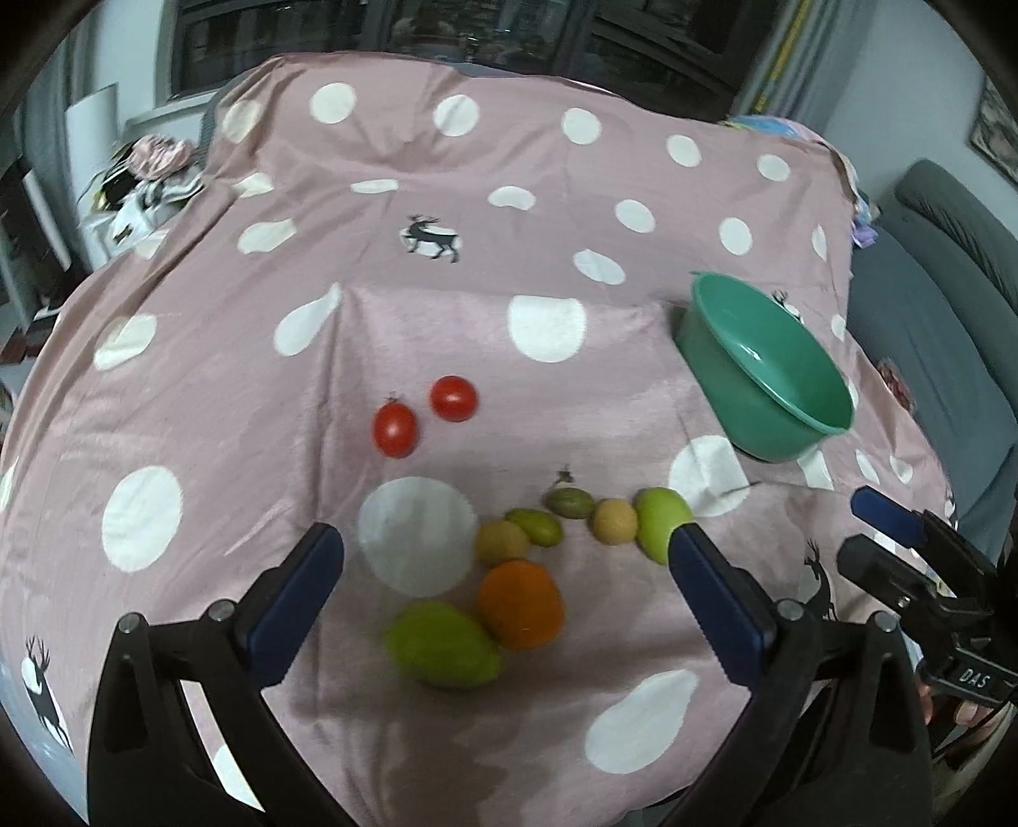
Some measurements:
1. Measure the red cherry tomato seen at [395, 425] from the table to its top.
0.9 in
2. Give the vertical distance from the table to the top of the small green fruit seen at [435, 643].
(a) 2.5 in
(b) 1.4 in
b
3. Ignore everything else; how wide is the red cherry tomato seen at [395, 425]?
1.0 in
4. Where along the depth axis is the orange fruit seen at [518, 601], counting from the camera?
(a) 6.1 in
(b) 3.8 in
a
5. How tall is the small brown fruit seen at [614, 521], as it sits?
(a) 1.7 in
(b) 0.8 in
b
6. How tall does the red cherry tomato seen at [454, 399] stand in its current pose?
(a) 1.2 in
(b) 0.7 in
b
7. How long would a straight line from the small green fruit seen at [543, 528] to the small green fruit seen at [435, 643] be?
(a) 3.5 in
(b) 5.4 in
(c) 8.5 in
a
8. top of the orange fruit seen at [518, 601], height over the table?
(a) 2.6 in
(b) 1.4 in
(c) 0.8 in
b
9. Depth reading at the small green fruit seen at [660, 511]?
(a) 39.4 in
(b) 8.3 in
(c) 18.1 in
b
